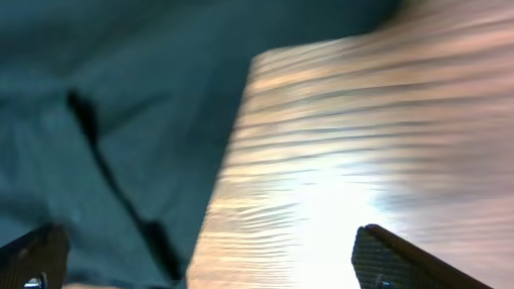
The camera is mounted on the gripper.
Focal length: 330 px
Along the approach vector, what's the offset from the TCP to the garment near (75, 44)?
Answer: I'd say 11.8 centimeters.
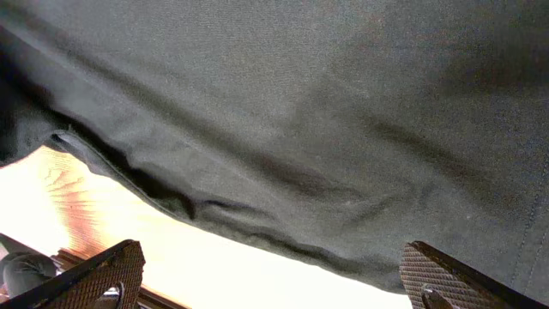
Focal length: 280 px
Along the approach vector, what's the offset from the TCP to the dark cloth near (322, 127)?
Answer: I'd say 8.1 centimeters.
